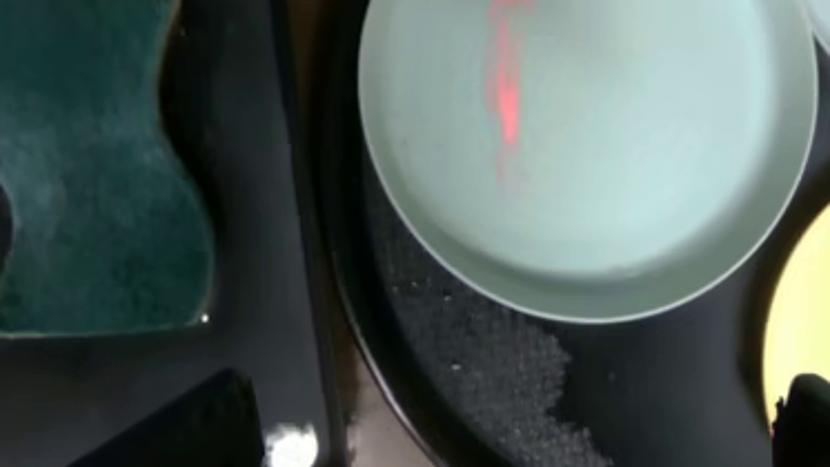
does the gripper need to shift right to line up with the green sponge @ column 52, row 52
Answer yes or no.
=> no
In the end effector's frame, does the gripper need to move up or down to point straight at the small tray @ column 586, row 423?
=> down
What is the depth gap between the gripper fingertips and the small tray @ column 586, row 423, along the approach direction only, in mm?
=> 147 mm
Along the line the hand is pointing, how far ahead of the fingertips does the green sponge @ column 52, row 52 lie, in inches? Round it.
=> 6 in
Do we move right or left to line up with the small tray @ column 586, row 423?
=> right
